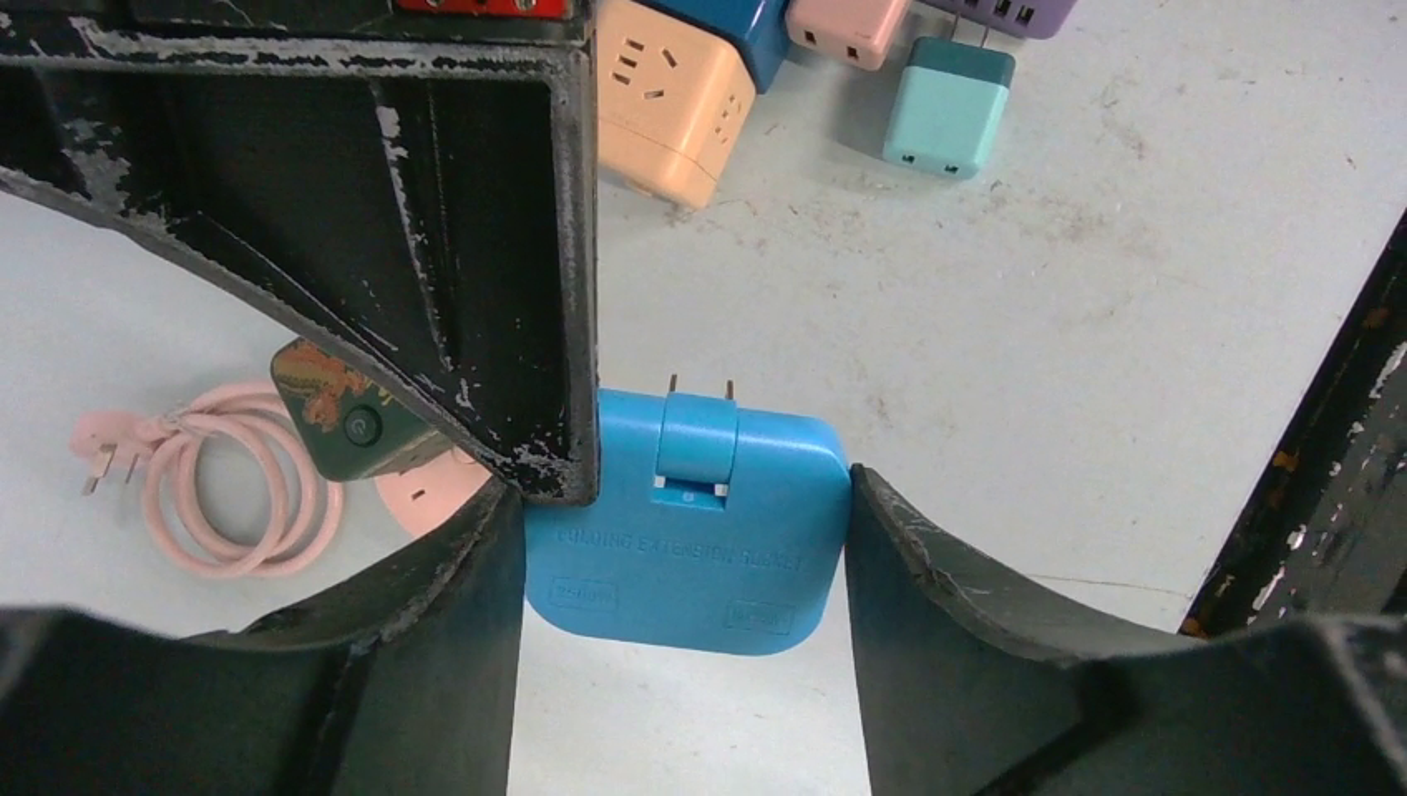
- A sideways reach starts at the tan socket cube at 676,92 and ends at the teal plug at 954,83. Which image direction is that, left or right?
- Right
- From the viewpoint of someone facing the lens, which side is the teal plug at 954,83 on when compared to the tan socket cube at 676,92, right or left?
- Left
